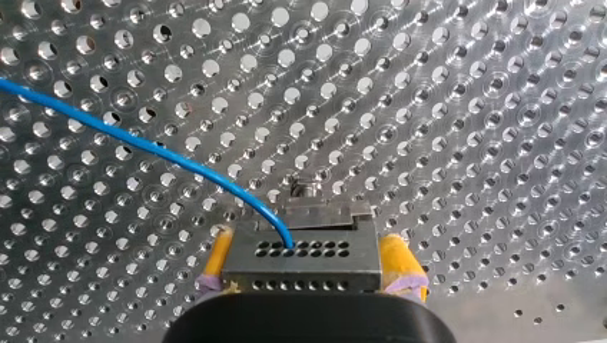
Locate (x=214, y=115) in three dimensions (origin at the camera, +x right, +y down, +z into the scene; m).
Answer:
(-0.052, -0.039, 0.244)

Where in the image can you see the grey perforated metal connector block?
(299, 247)

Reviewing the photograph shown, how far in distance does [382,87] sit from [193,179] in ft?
0.402

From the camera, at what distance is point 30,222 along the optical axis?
0.885 ft

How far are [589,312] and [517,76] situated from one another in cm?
18.9

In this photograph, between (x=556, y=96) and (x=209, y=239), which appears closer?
(x=556, y=96)

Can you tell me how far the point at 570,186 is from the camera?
0.267 m

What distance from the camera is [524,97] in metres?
0.244

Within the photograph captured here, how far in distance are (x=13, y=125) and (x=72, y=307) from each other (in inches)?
5.16

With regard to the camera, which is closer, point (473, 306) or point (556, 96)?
point (556, 96)

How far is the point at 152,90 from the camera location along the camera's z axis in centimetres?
23.5

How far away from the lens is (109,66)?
0.754ft

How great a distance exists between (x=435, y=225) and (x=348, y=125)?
0.092 meters

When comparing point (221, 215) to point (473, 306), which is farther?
point (473, 306)

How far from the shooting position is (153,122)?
0.803 ft

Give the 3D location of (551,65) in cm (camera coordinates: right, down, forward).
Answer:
(13.5, -6.5, 23.7)

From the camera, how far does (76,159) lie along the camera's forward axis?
0.829ft

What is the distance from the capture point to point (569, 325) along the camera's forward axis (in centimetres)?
31.5
